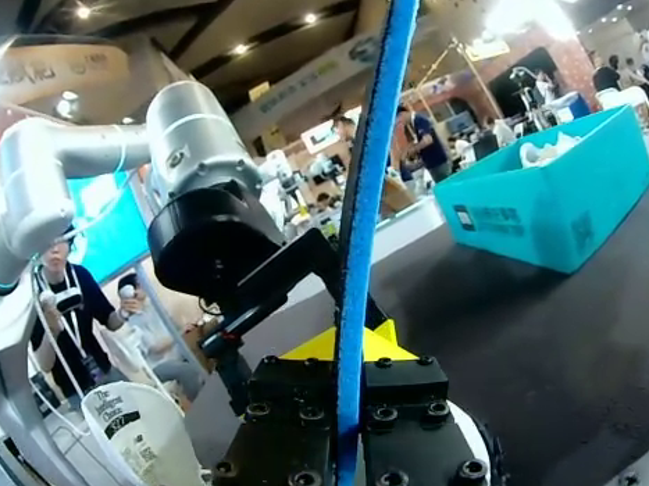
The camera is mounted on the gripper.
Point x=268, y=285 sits 19.7 cm from the camera.
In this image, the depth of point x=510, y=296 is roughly 31.5 cm.
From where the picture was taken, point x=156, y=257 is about 14.4 cm away.
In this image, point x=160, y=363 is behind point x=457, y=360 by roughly 143.2 cm.
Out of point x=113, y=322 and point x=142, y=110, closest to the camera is point x=113, y=322.
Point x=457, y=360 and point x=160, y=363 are 206.8 cm apart.
